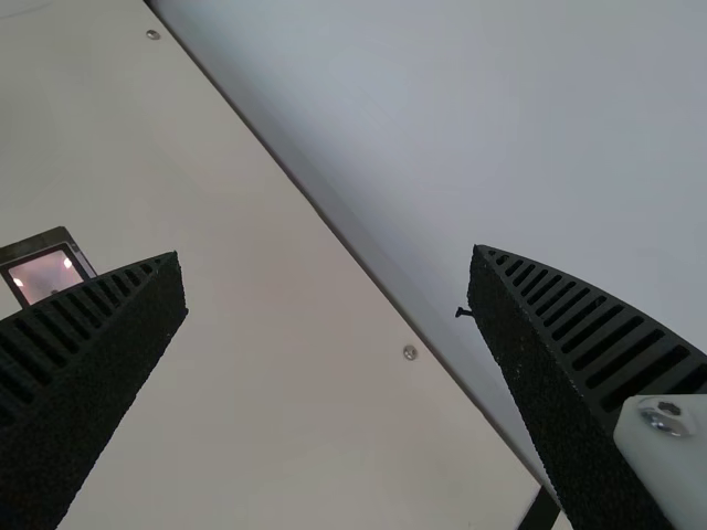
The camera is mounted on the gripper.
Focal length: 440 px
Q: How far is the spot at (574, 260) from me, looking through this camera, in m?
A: Estimated at 0.317 metres.
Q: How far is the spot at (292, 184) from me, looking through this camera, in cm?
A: Its depth is about 44.9 centimetres.
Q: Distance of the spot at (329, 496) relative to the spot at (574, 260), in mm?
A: 250 millimetres or so.
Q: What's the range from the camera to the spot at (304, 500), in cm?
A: 30.9 centimetres.
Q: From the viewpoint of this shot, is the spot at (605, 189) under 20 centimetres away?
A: no
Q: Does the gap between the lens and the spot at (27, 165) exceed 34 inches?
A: no
